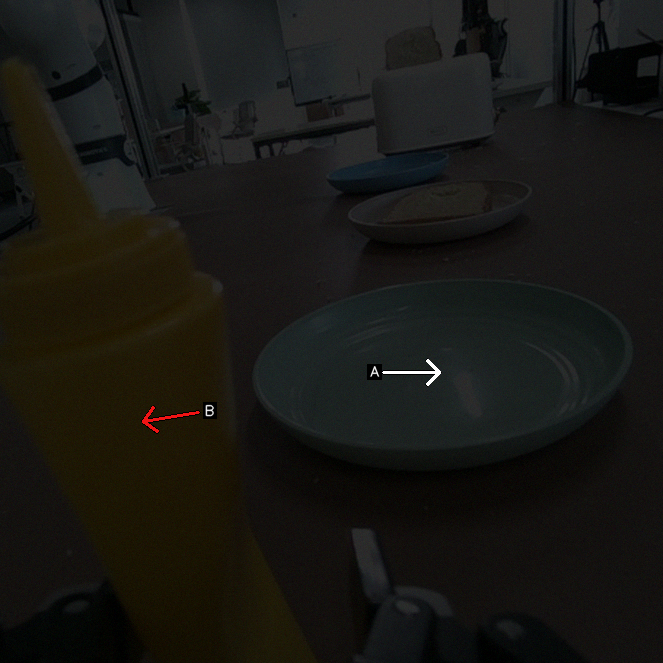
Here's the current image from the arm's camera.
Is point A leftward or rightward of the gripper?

right

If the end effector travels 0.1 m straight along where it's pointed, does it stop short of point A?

yes

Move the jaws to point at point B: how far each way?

0.011 m left, 0.060 m up

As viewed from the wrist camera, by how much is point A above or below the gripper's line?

0.029 m up

